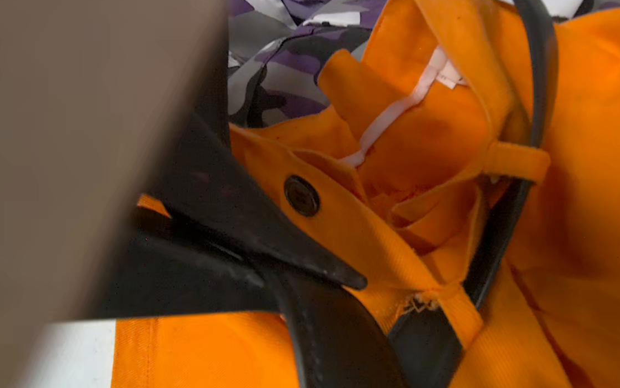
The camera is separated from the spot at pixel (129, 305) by 8 centimetres.
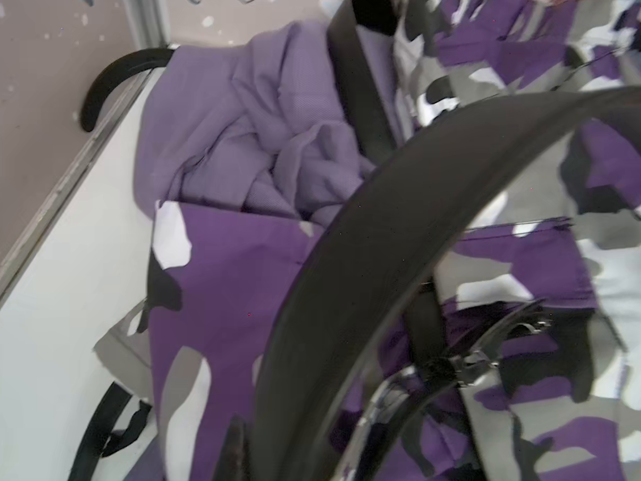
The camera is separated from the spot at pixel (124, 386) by 23 centimetres.
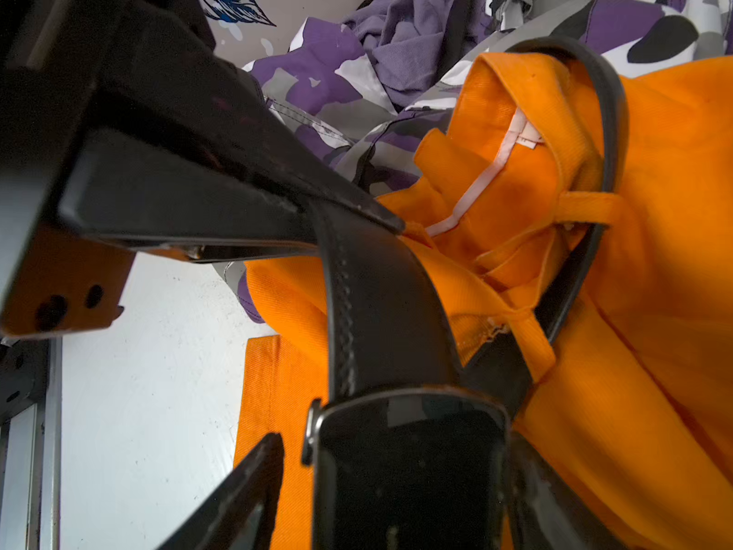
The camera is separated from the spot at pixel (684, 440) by 10 centimetres.
